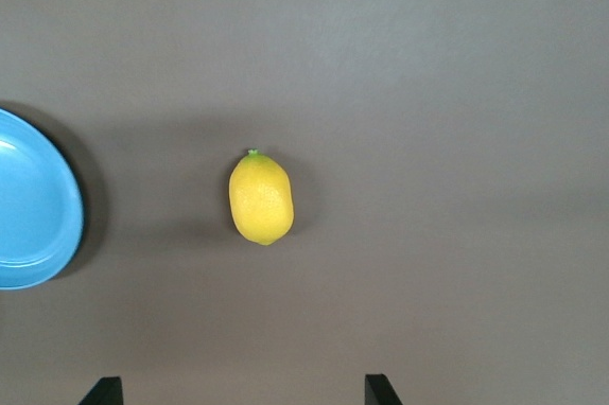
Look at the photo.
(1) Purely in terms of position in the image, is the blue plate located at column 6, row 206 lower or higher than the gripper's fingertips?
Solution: The blue plate located at column 6, row 206 is higher in the image.
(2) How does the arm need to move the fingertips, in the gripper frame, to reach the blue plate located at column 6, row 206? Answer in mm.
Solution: Move 269 mm to the left, 55 mm up and 280 mm forward.
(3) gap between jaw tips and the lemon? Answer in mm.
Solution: Roughly 227 mm.
